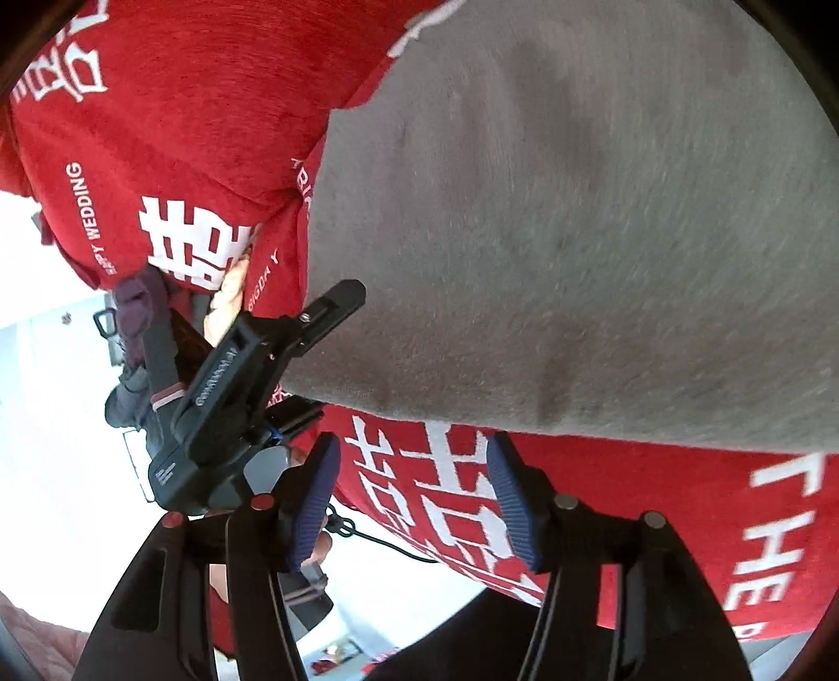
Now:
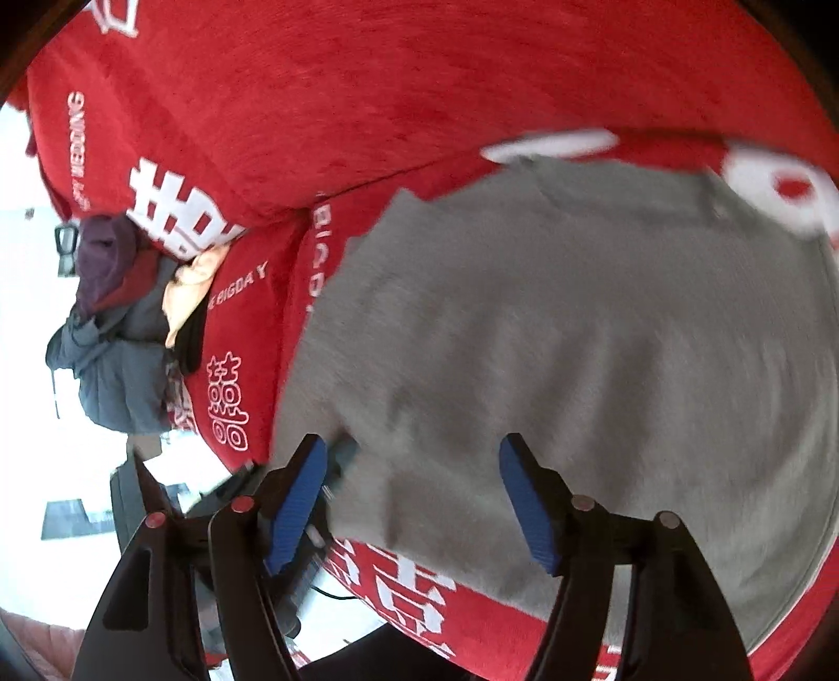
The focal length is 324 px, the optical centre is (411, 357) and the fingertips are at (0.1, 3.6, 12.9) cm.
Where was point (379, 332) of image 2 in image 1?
[346, 225]
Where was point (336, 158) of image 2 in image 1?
[281, 110]
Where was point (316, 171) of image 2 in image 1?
[272, 130]
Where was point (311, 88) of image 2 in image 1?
[235, 61]
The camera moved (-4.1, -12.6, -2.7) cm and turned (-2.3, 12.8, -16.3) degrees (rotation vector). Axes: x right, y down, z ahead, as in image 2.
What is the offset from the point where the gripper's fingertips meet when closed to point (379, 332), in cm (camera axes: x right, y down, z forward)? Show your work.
Same point in image 1: (346, 225)
Lens distortion: too large to triangulate
Estimated depth ≈ 23.8 cm
Right of the camera = (x − centre x) × depth / focal length = (379 − 411) × 23.8 / 324 = -2.4 cm
Down from the camera = (y − centre y) × depth / focal length = (332 − 357) × 23.8 / 324 = -1.8 cm
From the fingertips = (right, down, depth) − fingertips = (-2.4, -1.8, 23.8) − (0.1, 3.6, 12.9) = (-2.5, -5.4, 10.9) cm
Between the fingers? no
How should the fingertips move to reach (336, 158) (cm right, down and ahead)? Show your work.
Same point in image 1: (281, 110)
Lens distortion: too large to triangulate
Estimated depth ≈ 22.6 cm
Right of the camera ≈ -6.2 cm
Down from the camera ≈ -16.4 cm
From the fingertips = (right, down, depth) − fingertips = (-6.2, -16.4, 22.6) − (0.1, 3.6, 12.9) = (-6.3, -20.0, 9.7) cm
Between the fingers? no
